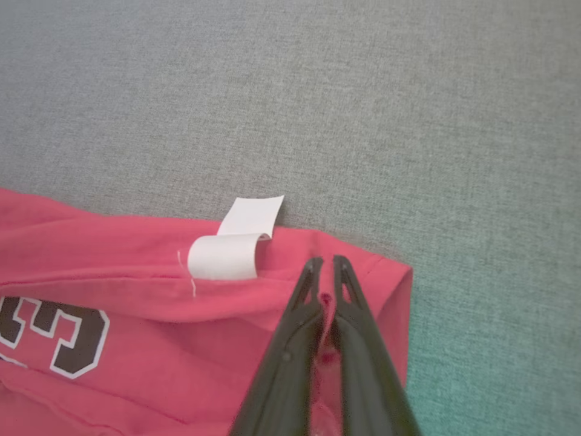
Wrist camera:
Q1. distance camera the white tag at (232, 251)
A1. 12.5 centimeters

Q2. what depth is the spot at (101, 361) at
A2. 15.1 centimeters

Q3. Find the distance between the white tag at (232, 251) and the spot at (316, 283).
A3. 5.0 centimeters

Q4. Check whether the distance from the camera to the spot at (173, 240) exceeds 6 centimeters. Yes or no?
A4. Yes

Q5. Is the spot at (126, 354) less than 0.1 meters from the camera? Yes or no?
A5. No

